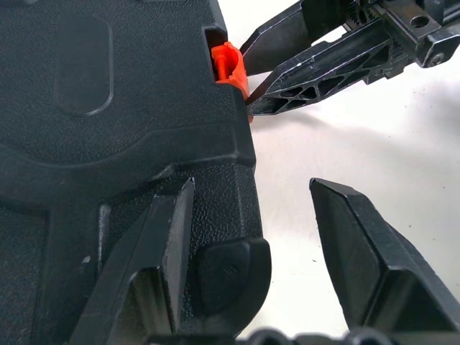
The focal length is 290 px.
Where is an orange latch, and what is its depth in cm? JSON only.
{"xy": [227, 57], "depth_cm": 14.7}
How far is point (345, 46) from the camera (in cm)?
12.9
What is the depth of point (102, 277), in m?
0.06
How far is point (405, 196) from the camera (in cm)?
16.6
